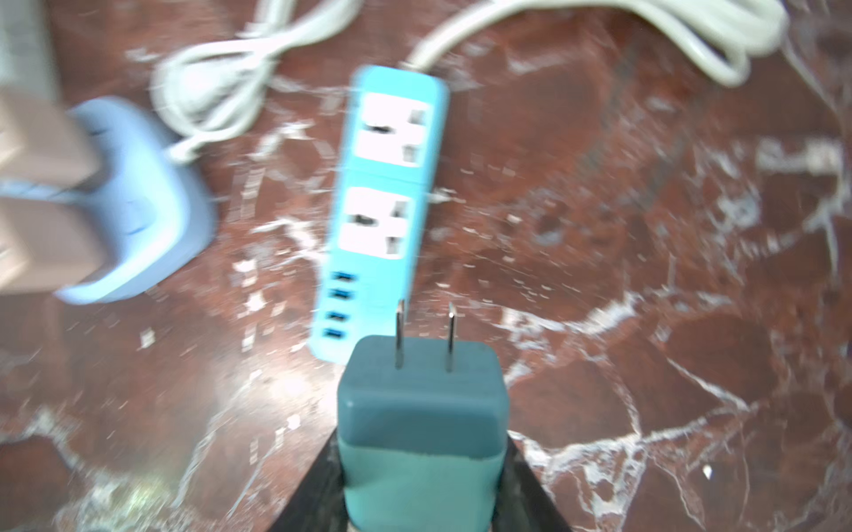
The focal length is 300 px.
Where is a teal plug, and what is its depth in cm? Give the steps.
Pixel: (421, 390)
Edge pixels: (338, 416), (508, 416)
Apparent size = 508 - 338 = 170 px
Real size ≈ 3.9 cm
Depth = focal length × real size / apparent size = 300 × 3.9 / 170 = 6.9 cm
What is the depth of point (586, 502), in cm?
20.1
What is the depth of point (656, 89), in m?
0.189
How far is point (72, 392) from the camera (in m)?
0.218
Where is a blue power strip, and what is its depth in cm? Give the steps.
Pixel: (397, 100)
Edge pixels: (333, 209), (422, 226)
Apparent size = √((422 - 333)² + (226 - 209)²) = 91 px
Real size ≈ 5.2 cm
Depth = focal length × real size / apparent size = 300 × 5.2 / 91 = 17.1 cm
